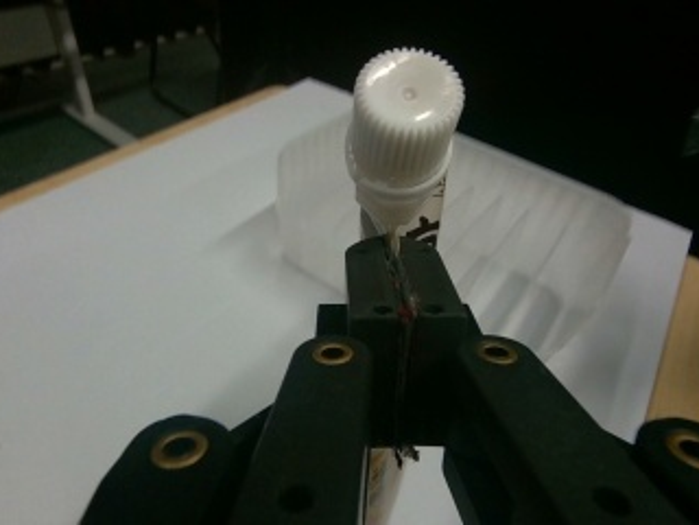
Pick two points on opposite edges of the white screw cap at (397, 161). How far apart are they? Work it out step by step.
Physical span ≈ 3.5 cm
Edge pixels: (385, 232), (417, 49)
Span in pixels = sqrt((417 - 385)^2 + (232 - 49)^2) = 186 px
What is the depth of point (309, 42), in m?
1.37
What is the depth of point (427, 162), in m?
0.08
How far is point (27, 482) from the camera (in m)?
0.25
